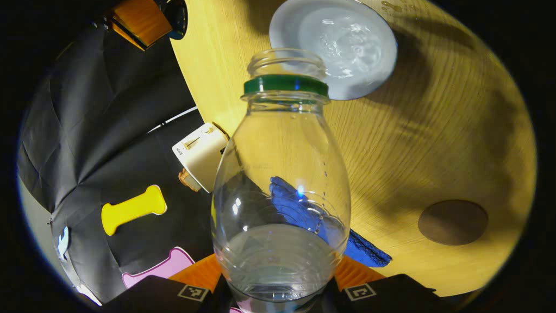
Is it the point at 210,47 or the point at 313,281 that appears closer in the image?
the point at 313,281

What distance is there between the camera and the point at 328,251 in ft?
0.21

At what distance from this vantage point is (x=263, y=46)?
16.2 centimetres

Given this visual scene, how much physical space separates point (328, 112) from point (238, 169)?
149 mm

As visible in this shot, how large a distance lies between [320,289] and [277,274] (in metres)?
0.03

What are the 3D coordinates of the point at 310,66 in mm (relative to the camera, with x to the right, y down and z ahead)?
(14, -46, 67)

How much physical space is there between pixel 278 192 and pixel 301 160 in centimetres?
1.6

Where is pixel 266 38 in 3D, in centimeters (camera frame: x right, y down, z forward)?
(-1.2, -14.6, 14.7)

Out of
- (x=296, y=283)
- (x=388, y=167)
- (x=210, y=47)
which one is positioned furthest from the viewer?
(x=210, y=47)

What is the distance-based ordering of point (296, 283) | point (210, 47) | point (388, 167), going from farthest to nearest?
point (210, 47)
point (388, 167)
point (296, 283)

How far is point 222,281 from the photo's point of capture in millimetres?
68

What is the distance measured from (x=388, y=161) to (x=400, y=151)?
2.3 cm

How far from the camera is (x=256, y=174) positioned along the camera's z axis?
0.06 metres

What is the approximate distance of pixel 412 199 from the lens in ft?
0.52

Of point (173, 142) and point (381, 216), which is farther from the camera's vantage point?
point (173, 142)

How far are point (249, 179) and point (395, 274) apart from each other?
549mm

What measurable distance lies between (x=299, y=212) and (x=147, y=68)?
2.874 ft

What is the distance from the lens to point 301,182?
6.4 centimetres

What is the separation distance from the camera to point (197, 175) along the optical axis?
0.48m

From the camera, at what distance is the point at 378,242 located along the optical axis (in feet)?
0.90

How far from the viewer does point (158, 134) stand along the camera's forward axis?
57.4 centimetres

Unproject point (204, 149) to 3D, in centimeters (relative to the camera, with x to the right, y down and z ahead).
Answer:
(-21.6, -2.5, 47.7)
